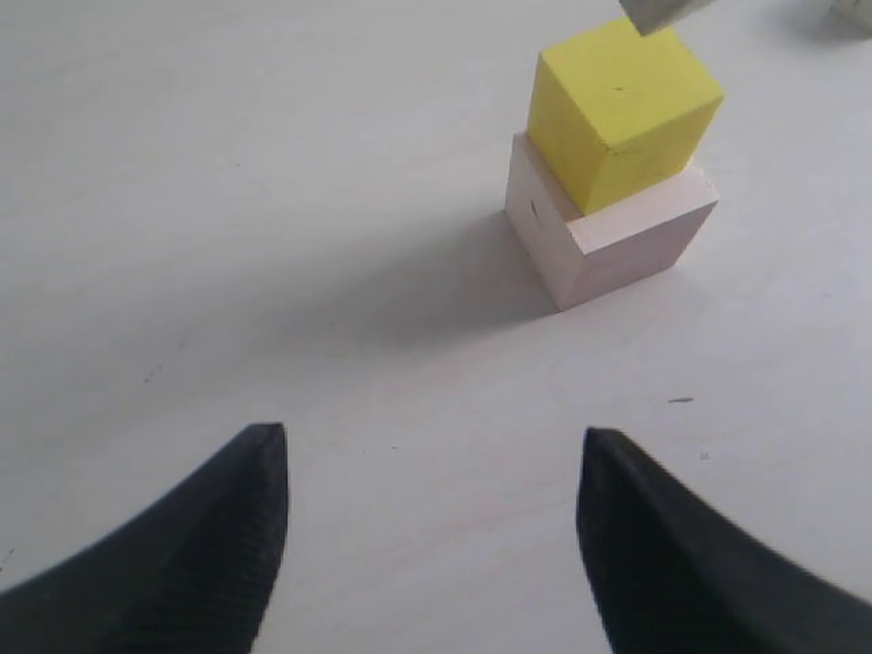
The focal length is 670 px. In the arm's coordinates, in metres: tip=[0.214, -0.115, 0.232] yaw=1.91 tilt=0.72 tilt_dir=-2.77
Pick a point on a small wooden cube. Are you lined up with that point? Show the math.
Small wooden cube: pixel (586, 258)
Spot straight below the gripper: (448, 525)
Error right in the picture ≈ 0.070 m
Error up in the picture ≈ 0.126 m
Picture right, in the arm's axes = (cos(yaw), sin(yaw)) = (cos(1.91), sin(1.91)) = (-0.333, 0.943)
Picture up, in the arm's axes = (-sin(yaw), cos(yaw)) = (-0.943, -0.333)
Move = error right × picture right + error up × picture up = 0.070 × (-0.333, 0.943) + 0.126 × (-0.943, -0.333) = (-0.142, 0.024) m
Target = tip + move = (0.214, -0.115) + (-0.142, 0.024) = (0.072, -0.091) m
Distance to move = √((-0.142)² + 0.024²) = 0.144 m
Lined up (within 0.02 m)? 0.144 ≥ 0.02, so no
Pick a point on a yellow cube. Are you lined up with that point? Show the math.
Yellow cube: pixel (624, 102)
Spot straight below the gripper: (448, 525)
Error right in the picture ≈ 0.077 m
Error up in the picture ≈ 0.171 m
Picture right, in the arm's axes = (cos(yaw), sin(yaw)) = (cos(1.91), sin(1.91)) = (-0.333, 0.943)
Picture up, in the arm's axes = (-sin(yaw), cos(yaw)) = (-0.943, -0.333)
Move = error right × picture right + error up × picture up = 0.077 × (-0.333, 0.943) + 0.171 × (-0.943, -0.333) = (-0.187, 0.016) m
Target = tip + move = (0.214, -0.115) + (-0.187, 0.016) = (0.027, -0.099) m
Distance to move = √((-0.187)² + 0.016²) = 0.188 m
Lined up (within 0.02 m)? 0.188 ≥ 0.02, so no
